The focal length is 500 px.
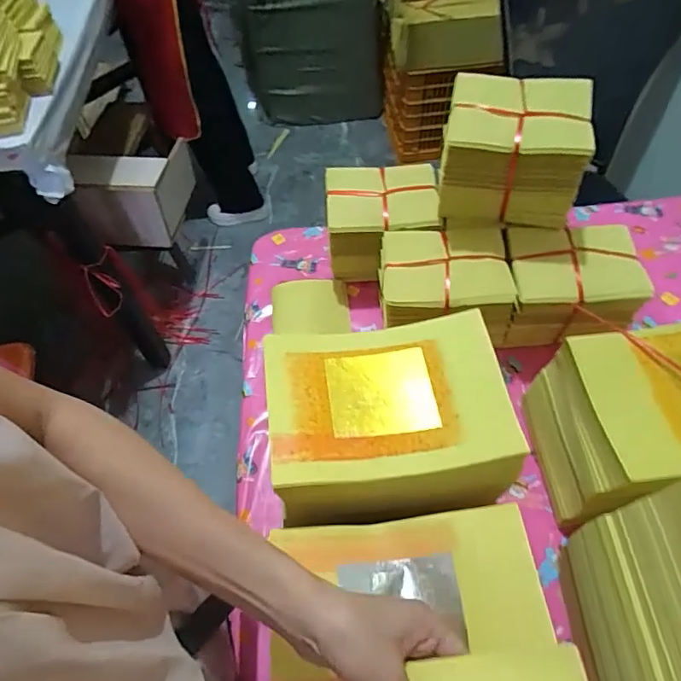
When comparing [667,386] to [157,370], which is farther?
[157,370]

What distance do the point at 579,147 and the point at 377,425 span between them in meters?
0.370

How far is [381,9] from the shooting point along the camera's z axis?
176.2cm

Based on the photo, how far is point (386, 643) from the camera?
0.316 metres

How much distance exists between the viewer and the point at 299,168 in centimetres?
204.8

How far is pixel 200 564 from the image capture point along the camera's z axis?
0.330 metres

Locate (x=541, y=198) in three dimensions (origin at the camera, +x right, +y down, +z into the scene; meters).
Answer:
(0.245, -0.173, 0.609)

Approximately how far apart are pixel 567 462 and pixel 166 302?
141.9 centimetres

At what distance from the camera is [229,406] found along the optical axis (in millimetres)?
1484

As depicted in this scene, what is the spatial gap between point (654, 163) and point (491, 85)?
1681 mm

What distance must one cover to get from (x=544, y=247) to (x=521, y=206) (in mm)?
61

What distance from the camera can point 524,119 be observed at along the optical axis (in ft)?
1.858

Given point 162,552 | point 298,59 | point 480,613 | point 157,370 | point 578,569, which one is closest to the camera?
point 162,552

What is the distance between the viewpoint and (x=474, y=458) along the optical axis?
44.9 cm

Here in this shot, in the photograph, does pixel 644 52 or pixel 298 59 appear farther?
pixel 298 59

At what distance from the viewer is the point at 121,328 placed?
1635mm

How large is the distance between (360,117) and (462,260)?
178.2 cm

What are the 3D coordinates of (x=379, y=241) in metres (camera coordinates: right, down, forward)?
(0.054, -0.137, 0.695)

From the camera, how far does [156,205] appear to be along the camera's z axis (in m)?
1.376

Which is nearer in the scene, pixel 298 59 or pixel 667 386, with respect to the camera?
pixel 667 386

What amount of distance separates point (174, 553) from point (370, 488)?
0.601 ft

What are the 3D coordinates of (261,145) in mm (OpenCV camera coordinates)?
(-324, -801, 2056)

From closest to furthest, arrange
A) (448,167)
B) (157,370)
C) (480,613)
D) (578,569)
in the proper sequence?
(480,613) → (578,569) → (448,167) → (157,370)
